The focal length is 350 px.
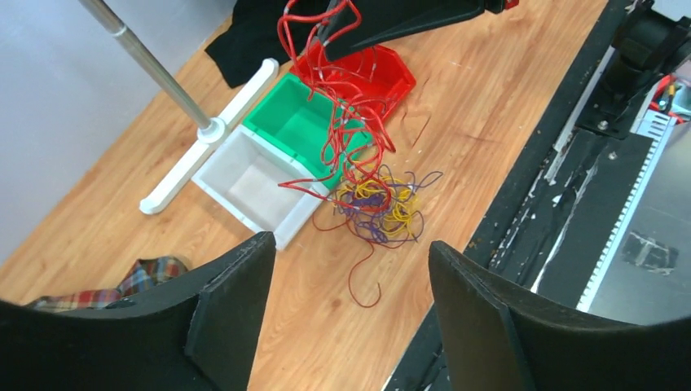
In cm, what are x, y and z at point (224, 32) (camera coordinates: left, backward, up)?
(27.4, -75.1, 35.7)

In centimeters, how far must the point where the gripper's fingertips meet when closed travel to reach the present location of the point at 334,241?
40.6

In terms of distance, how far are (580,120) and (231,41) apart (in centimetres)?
66.8

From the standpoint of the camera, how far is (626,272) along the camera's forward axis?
454mm

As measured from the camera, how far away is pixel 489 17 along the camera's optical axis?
2.163ft

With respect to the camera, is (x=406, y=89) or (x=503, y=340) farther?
(x=406, y=89)

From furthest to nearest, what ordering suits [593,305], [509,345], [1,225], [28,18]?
1. [1,225]
2. [28,18]
3. [593,305]
4. [509,345]

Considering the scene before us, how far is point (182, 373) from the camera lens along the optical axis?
0.072 meters

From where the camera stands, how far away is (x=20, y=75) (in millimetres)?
558

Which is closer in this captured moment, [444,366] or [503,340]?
[503,340]

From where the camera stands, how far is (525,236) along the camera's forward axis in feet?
1.637

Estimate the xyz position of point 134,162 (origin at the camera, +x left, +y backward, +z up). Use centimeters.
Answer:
(43.4, -69.5, 7.3)

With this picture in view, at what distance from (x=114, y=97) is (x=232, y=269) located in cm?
76.2

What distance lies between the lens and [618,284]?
45.0 centimetres

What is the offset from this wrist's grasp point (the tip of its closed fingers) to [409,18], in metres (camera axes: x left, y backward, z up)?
(-0.029, -0.022, 0.107)

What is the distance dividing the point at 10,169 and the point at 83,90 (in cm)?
18.2

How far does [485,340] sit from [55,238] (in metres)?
0.829

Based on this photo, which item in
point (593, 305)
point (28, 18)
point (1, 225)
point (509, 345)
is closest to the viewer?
point (509, 345)

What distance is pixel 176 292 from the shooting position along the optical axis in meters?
0.083

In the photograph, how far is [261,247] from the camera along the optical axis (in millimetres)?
132

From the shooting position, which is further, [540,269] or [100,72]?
[100,72]

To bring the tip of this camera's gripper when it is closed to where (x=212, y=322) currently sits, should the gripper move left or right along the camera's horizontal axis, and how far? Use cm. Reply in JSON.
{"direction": "left", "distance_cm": 3.4}

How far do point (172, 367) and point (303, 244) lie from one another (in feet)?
1.624

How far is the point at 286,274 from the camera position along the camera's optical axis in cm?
54.6

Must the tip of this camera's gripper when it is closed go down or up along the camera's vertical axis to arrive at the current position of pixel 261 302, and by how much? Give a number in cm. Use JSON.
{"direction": "down", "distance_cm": 2.0}

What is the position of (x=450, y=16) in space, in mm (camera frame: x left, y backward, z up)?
(-48, -171, 89)

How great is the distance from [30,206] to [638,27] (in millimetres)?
1017
